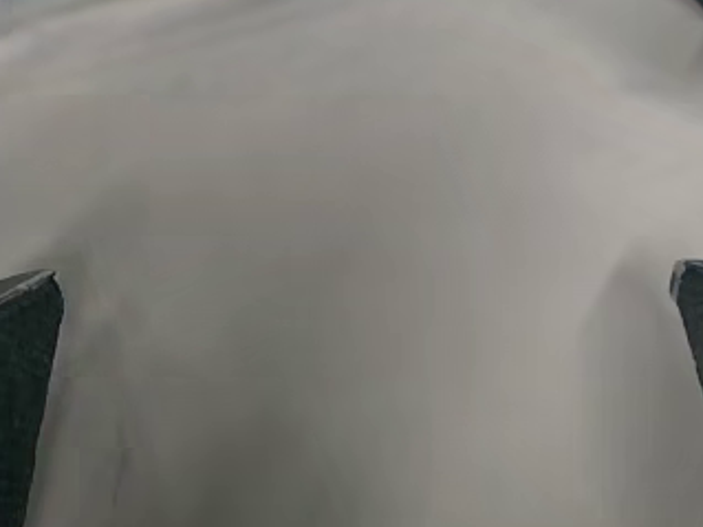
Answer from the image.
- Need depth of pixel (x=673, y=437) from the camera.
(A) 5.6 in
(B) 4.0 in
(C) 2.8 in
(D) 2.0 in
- B
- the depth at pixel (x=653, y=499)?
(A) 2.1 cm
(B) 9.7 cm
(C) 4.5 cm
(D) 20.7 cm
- B
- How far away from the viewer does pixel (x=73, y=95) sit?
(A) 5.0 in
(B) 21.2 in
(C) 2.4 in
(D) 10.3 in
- A
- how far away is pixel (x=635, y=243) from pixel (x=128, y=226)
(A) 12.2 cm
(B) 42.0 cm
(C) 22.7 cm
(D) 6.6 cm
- D
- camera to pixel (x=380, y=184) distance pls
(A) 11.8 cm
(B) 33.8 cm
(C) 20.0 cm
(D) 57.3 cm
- A
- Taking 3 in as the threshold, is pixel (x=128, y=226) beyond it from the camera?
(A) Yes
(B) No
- A
